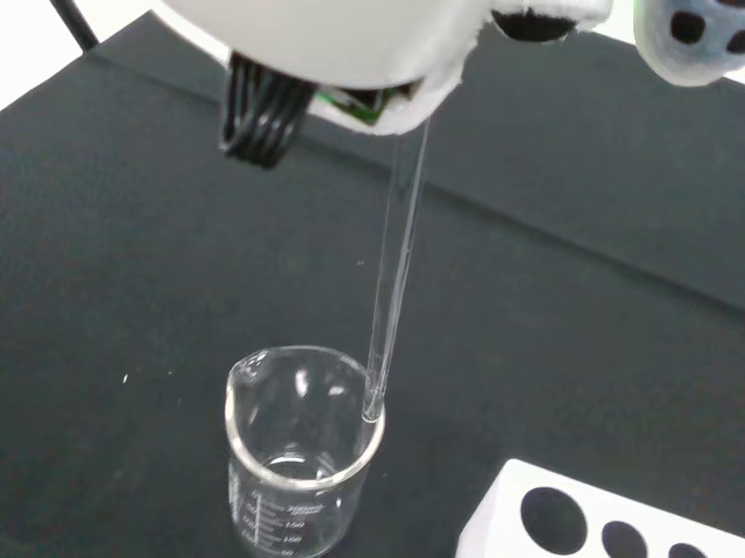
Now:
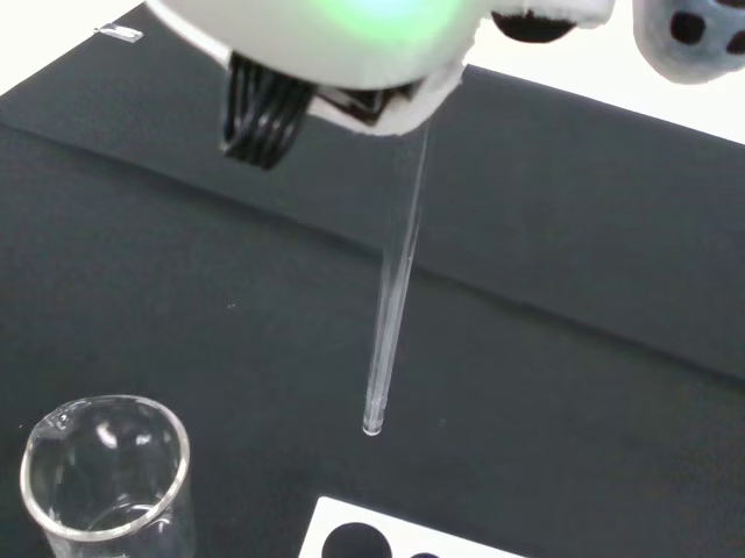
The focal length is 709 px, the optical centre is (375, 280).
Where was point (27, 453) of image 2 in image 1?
[229, 399]
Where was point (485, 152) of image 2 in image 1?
[599, 116]
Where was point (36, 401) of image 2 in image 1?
[183, 347]
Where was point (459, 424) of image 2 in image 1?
[598, 393]
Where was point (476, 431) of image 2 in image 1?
[616, 400]
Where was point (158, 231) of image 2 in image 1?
[282, 183]
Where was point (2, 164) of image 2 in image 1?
[121, 107]
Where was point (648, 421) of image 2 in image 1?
out of view
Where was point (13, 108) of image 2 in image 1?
[125, 50]
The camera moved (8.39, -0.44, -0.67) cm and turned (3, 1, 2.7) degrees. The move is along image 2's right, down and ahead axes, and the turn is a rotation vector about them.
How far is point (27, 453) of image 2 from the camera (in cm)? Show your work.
In image 1: (229, 399)
Lens distortion: small
Without the rotation = (229, 399) rotated by (-3, -1, -2.7) degrees = (221, 445)
Parallax in x = 221 − 27 = 194 px
Pixels from centre = 221 − 375 = -154 px
Depth = (focal length × move right − pixels from centre × move ahead) / parallax = (709 × 8.39 − (-154) × (-0.67)) / 194 = (5948.51 − 103.18) / 194 = 5845.33 / 194 = 30.1 cm
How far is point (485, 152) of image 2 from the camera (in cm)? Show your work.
In image 1: (599, 116)
Lens distortion: small
Without the rotation = (599, 116) rotated by (-3, -1, -2.7) degrees = (576, 146)
Parallax in x = 576 − 485 = 91 px
Pixels from centre = 576 − 375 = 201 px
Depth = (focal length × move right − pixels from centre × move ahead) / parallax = (709 × 8.39 − 201 × (-0.67)) / 91 = (5948.51 − (-134.67)) / 91 = 6083.18 / 91 = 66.8 cm
